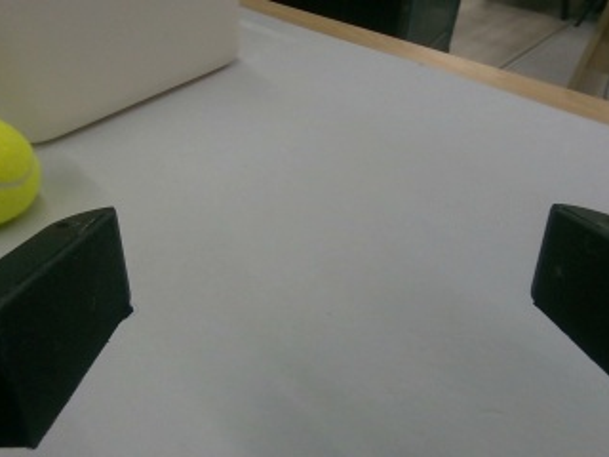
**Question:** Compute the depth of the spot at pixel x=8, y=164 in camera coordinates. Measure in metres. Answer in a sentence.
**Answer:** The z-distance from the camera to the spot at pixel x=8, y=164 is 0.228 m.

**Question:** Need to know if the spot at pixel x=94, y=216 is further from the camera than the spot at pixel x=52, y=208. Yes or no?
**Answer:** No

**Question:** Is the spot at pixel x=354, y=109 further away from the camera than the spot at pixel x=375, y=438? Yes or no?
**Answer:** Yes

